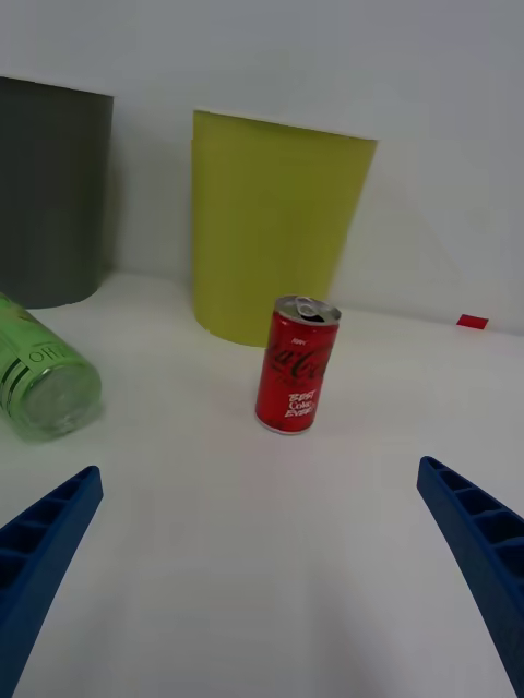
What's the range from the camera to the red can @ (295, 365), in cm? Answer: about 32.2 centimetres
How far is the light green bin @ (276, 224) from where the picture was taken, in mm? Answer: about 414 millimetres
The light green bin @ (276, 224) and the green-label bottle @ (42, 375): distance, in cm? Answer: about 25.1 centimetres
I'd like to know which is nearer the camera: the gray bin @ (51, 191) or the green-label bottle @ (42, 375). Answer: the green-label bottle
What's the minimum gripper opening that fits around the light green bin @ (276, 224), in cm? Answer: about 16.9 centimetres
